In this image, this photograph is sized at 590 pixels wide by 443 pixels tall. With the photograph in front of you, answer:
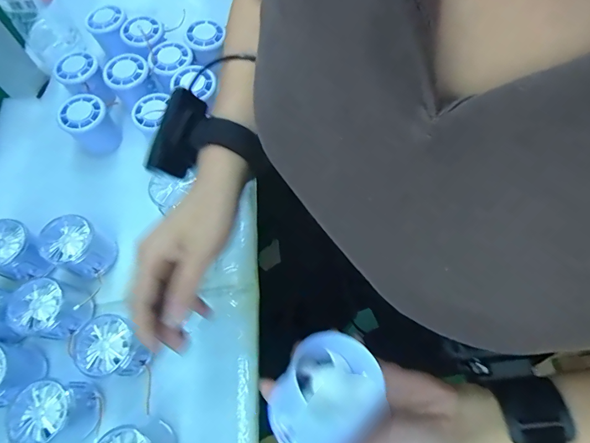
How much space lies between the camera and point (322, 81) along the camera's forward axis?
16.3 cm

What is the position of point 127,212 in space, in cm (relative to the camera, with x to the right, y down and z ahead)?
(-21.6, -1.2, 48.8)

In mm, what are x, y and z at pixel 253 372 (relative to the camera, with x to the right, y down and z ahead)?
(-43, 158, 395)

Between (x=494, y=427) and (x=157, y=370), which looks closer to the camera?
(x=494, y=427)

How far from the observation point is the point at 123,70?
47.9cm

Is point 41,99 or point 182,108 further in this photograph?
point 41,99

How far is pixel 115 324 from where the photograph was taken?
0.365m

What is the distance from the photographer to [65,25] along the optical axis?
0.530 meters

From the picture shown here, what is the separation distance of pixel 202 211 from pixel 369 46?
5.96 inches

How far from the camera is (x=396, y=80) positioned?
0.458 feet

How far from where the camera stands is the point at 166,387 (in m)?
0.379

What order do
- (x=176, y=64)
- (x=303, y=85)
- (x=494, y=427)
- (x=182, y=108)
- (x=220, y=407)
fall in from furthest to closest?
(x=176, y=64) → (x=220, y=407) → (x=182, y=108) → (x=494, y=427) → (x=303, y=85)

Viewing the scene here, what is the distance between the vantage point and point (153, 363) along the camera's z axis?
0.385 metres

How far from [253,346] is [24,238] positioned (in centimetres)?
26.2

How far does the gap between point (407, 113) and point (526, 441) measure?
0.191 metres

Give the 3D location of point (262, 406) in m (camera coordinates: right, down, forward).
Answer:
(-0.034, 0.191, 0.390)

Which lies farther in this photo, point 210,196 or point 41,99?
point 41,99

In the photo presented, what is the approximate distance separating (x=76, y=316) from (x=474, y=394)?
0.375m

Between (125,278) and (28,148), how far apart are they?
8.87 inches

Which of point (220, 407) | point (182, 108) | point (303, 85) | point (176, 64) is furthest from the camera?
point (176, 64)

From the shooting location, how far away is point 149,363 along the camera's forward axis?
384 millimetres

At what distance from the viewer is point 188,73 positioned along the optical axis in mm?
469

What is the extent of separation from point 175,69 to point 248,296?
0.298 metres
